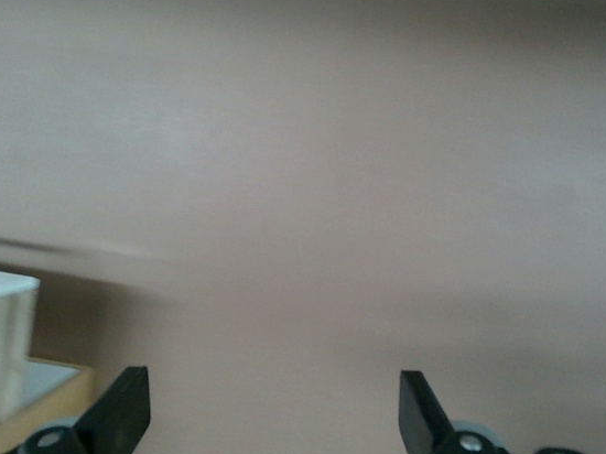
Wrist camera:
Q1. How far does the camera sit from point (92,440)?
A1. 11.4 cm

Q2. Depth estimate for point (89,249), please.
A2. 52.8 cm

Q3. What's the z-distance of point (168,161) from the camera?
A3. 51.3 cm

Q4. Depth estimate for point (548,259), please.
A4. 49.1 cm

